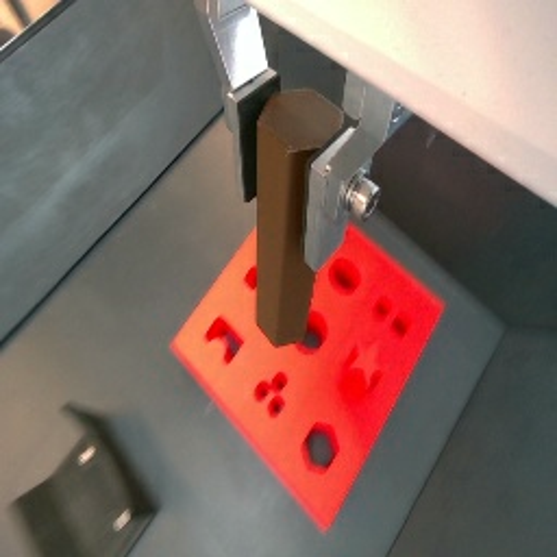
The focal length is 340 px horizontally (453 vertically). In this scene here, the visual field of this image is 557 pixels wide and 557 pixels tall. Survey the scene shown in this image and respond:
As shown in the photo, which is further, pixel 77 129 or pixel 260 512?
pixel 77 129

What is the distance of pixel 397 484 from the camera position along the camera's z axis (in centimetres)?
38.6

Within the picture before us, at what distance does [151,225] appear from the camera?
0.52 m

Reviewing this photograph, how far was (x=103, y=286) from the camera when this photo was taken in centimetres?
49.2

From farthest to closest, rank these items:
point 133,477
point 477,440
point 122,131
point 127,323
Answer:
1. point 122,131
2. point 127,323
3. point 133,477
4. point 477,440

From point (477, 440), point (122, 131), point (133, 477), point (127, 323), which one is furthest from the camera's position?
point (122, 131)

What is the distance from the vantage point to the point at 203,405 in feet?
1.41

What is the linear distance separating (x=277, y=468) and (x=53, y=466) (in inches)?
11.27

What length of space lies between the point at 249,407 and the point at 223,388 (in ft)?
0.11

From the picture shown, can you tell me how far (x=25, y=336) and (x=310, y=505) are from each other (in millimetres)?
425

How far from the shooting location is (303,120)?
0.416ft

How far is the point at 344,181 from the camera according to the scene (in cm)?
10.8

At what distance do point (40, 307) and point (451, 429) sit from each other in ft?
1.86

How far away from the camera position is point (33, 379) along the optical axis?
45.4cm

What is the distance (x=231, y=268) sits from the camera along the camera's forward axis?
430 mm

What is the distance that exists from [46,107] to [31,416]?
315 millimetres

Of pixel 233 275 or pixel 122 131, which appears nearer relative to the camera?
pixel 233 275

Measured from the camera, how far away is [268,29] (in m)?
0.49

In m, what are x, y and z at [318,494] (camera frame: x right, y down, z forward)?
(0.047, 0.165, 0.344)

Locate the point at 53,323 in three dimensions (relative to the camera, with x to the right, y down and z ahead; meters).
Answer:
(-0.311, 0.048, 0.478)

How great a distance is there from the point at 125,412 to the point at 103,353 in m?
0.07

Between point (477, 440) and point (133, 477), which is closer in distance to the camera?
point (477, 440)

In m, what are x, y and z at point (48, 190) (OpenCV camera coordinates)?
(-0.316, -0.094, 0.476)
